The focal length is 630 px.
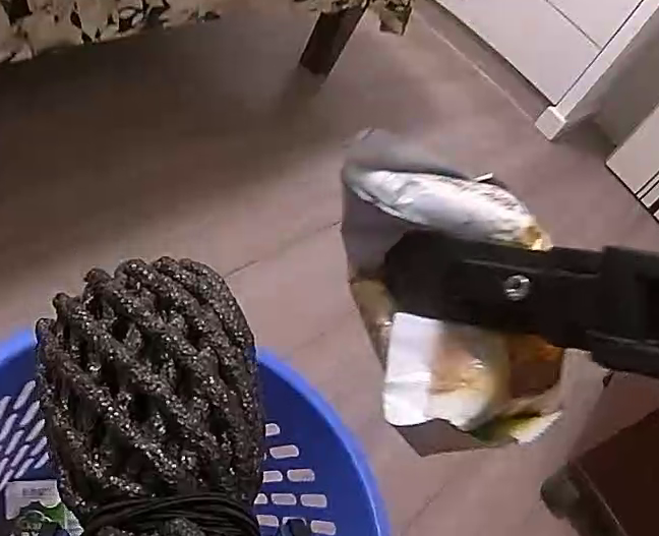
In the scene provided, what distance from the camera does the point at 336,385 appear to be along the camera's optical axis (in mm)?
698

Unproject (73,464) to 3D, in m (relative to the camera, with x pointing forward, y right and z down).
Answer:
(0.099, -0.045, 0.034)

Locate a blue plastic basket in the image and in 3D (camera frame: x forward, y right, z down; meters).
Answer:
(321, 475), at (0.351, -0.002, 0.120)

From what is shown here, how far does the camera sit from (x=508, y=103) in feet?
5.210

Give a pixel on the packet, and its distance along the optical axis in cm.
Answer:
(454, 332), 14.1 cm

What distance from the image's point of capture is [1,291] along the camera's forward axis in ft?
1.827

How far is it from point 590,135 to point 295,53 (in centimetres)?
109.5

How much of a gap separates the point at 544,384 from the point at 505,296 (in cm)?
2.8

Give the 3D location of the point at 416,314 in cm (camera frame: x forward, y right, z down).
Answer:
(14.6, 2.1, 1.0)

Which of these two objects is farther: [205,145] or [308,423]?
[205,145]

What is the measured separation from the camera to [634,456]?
677 mm

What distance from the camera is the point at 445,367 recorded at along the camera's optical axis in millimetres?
137

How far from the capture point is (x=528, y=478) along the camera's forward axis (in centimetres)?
78.2

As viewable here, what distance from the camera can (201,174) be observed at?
0.805 meters

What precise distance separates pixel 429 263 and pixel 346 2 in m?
0.904

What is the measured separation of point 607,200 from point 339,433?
57.32 inches

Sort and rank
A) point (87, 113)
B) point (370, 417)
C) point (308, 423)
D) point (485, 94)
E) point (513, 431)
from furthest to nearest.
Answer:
point (485, 94) → point (87, 113) → point (370, 417) → point (308, 423) → point (513, 431)

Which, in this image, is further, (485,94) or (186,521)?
(485,94)

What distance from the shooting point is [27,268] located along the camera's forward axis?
589 millimetres
